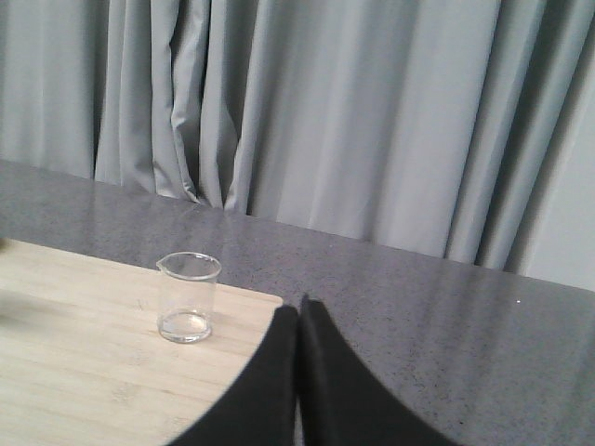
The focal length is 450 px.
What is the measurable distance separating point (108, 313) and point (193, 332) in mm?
83

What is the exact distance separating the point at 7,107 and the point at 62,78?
0.149 m

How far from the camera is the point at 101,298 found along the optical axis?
16.43 inches

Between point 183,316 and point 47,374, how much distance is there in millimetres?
100

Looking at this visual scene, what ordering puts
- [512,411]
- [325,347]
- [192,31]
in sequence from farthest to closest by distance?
[192,31] → [512,411] → [325,347]

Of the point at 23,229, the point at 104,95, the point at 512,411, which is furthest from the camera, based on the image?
the point at 104,95

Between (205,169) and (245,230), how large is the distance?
0.466 ft

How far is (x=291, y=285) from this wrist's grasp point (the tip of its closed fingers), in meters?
0.447

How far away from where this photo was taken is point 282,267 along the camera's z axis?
60.8cm

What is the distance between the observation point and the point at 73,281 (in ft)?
1.442

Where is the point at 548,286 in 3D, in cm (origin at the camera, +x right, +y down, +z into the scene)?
(39.0, 11.7, 72.5)

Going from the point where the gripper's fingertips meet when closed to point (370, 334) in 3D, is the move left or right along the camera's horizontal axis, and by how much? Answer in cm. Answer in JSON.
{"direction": "right", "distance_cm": 7.3}

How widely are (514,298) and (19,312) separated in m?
0.599

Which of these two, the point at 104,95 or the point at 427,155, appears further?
the point at 104,95

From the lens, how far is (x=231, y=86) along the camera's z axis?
752 mm

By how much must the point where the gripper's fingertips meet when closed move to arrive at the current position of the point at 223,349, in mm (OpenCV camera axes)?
(-64, 81, 258)

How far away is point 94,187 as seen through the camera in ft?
2.594

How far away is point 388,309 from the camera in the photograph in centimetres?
54.2

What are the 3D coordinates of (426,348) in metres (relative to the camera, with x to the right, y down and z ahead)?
(0.129, 0.140, 0.472)

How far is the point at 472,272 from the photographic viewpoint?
727 millimetres

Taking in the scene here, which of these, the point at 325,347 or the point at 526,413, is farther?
the point at 526,413

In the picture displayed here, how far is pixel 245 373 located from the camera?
8.1cm

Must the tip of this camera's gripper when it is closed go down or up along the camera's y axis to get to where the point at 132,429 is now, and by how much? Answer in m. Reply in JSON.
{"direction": "down", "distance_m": 0.100}

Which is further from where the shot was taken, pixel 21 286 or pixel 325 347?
pixel 21 286

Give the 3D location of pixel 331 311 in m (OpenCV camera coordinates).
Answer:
(0.035, 0.112, 0.514)

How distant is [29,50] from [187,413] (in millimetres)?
788

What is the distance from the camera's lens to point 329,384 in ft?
0.253
